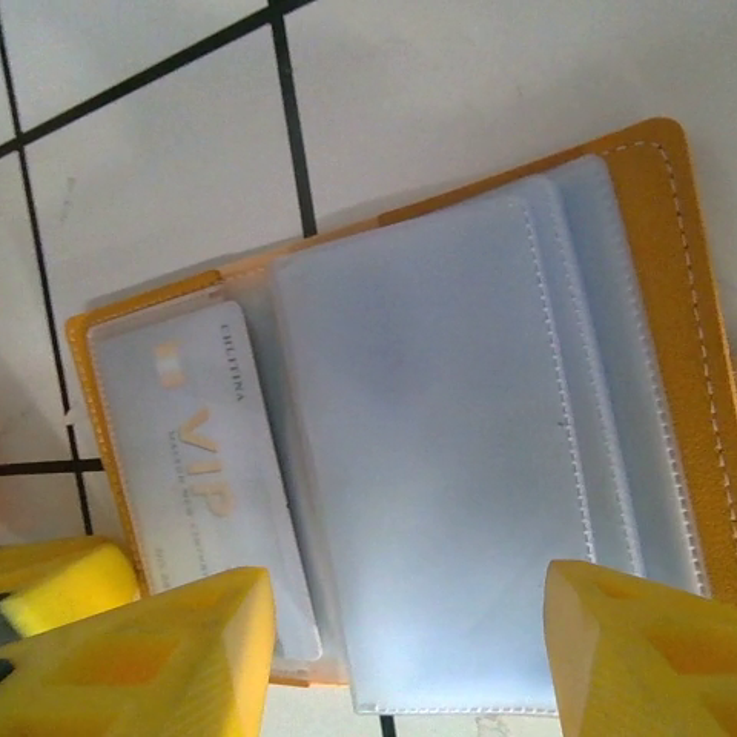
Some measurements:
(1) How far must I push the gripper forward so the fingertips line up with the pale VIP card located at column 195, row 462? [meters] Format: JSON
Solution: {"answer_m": 0.057}
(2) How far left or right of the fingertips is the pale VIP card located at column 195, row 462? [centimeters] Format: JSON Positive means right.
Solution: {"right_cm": -5.1}
